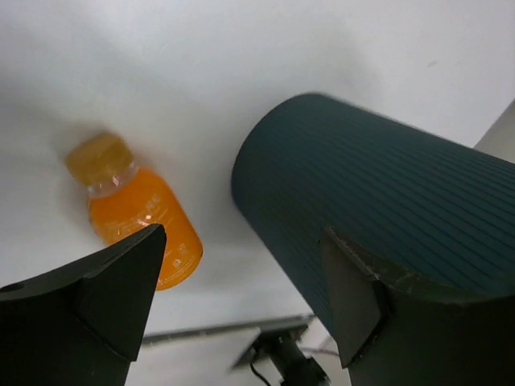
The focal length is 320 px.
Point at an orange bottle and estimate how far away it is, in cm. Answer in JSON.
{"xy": [131, 199], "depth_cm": 21.0}
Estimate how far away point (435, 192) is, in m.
0.190
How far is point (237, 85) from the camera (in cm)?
26.4
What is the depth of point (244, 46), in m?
0.246
